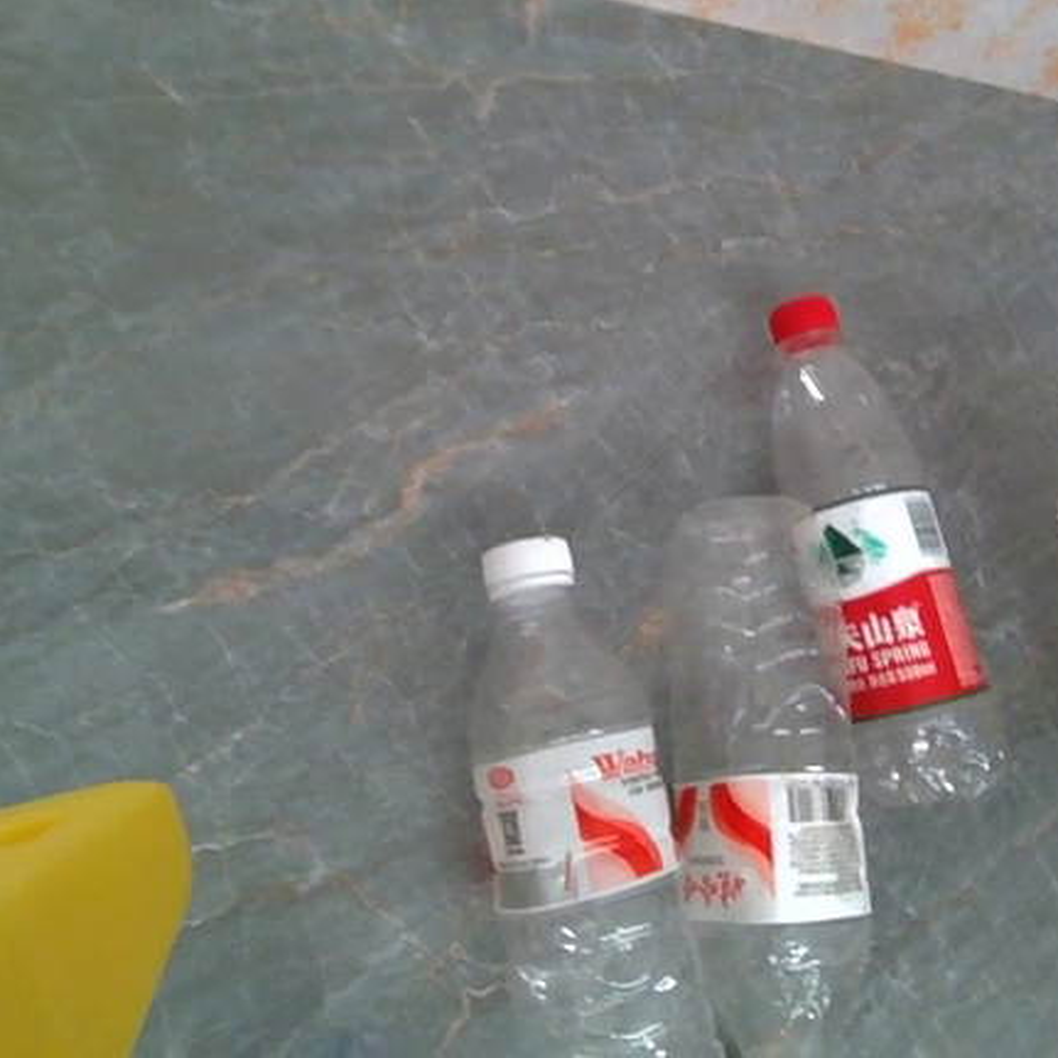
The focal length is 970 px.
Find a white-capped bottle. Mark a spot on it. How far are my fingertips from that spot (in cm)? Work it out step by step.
Where the fingertips would meet: pixel (663, 828), depth ≈ 9.4 cm
White-capped bottle: pixel (600, 953), depth ≈ 29.3 cm
Forward = object depth − fingertip depth = 29.3 − 9.4 = 19.9 cm
Right of the fingertips ≈ -1.7 cm
Down from the fingertips ≈ 11.2 cm
Distance = √(forward² + right² + down²) = √(19.9² + (-1.7)² + 11.2²) = 22.9 cm
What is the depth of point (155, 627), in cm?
32.1
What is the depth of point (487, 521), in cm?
38.9
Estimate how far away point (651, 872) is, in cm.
30.4
